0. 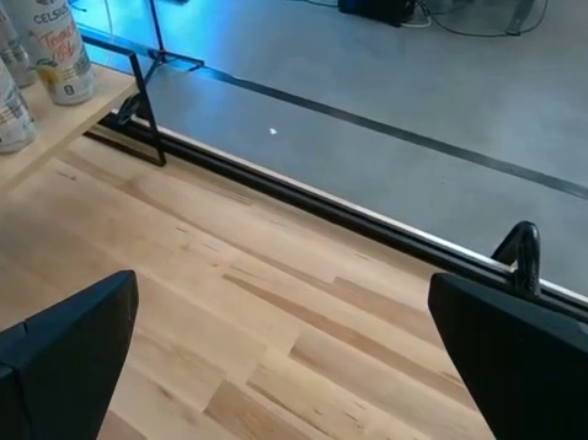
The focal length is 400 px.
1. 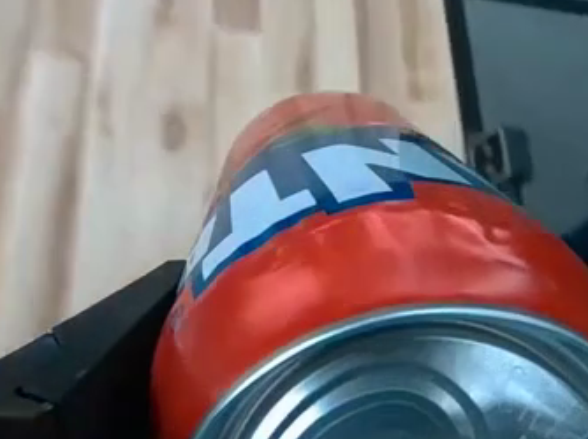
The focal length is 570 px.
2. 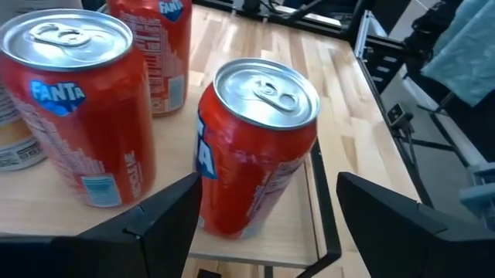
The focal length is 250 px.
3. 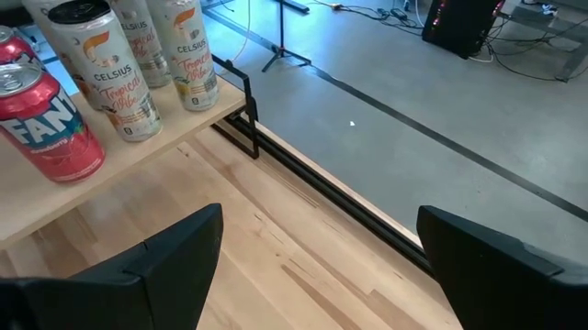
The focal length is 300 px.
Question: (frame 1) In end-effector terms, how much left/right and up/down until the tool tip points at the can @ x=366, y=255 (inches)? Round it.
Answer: 0 to the left, 1 up

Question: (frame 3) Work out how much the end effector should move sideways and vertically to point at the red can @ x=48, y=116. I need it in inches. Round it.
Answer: 10 to the left, 0 up

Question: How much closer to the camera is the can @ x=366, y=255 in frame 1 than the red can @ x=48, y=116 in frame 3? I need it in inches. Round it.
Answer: 8

